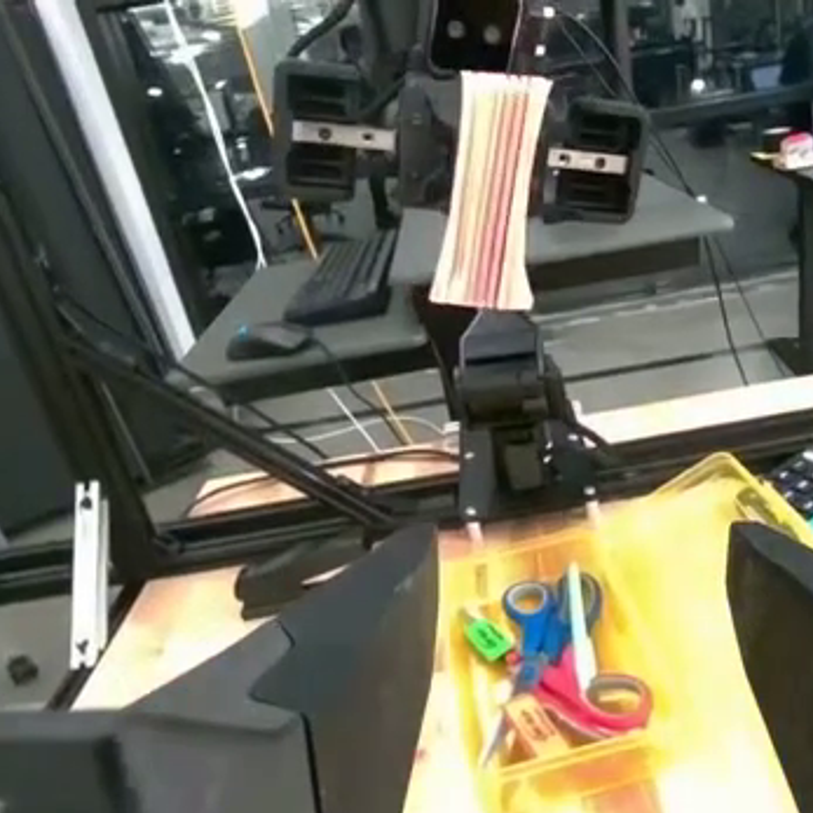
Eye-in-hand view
Ignoring sideways offset, the red-handled scissors located at (x=582, y=687) are ahead of the fingertips along the gripper's axis by 0.29 m.
Measured from the fingertips, the blue-handled scissors located at (x=537, y=615) are 0.45 m away.
